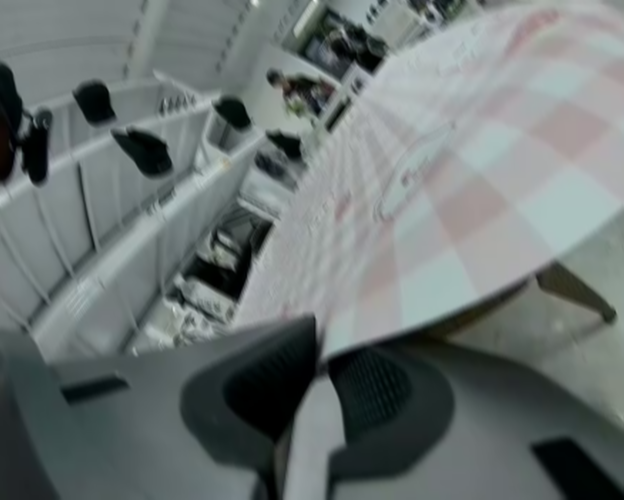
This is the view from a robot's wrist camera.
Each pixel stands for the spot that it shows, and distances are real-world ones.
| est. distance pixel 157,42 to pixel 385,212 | 305 cm |
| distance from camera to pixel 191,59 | 211 cm |
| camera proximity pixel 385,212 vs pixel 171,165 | pixel 385,212 |
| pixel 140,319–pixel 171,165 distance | 67 cm |
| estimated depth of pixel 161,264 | 81 cm |
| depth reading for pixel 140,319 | 81 cm |
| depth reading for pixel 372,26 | 144 cm |
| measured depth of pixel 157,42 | 139 cm |
